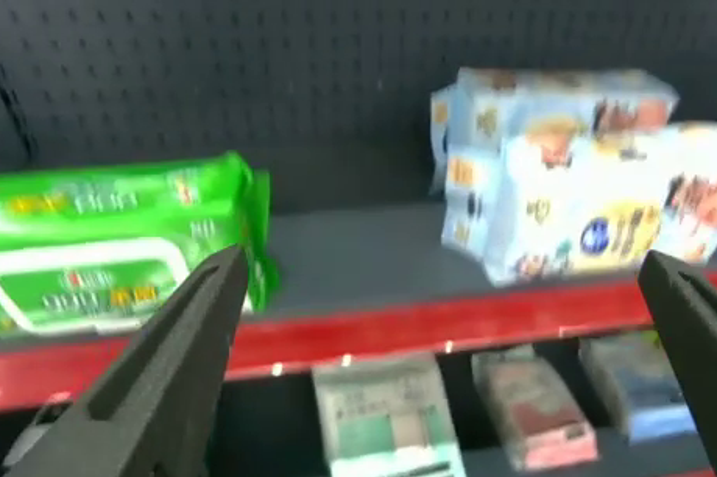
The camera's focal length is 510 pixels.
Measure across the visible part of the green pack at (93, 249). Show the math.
True size ≈ 10.9 cm
Endpoints: (86, 169), (101, 332)
Apparent size = √((101 - 86)² + (332 - 169)²) = 164 px
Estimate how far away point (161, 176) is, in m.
0.34
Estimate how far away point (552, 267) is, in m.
0.42
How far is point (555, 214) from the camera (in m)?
0.38
